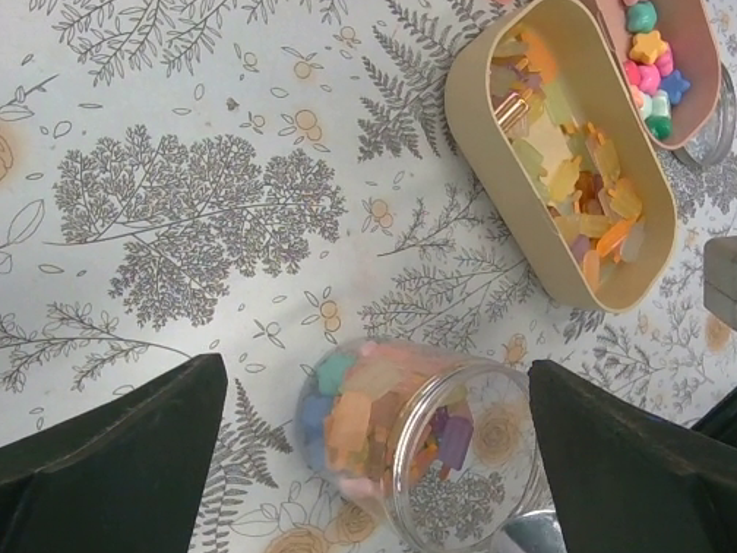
From the viewpoint of this photo, point (x=269, y=344) is twenty-eight centimetres away.
Of point (x=718, y=174) and point (x=212, y=199), nearest the camera position is point (x=212, y=199).
Point (x=79, y=477) lies at roughly eight centimetres from the camera.
Looking through the camera, point (x=304, y=395) is about twenty-nine centimetres away.
For point (x=345, y=297) versus point (x=139, y=84), the deeper object is point (x=345, y=297).
A straight line from point (x=345, y=297) to point (x=269, y=344) would be five centimetres long.
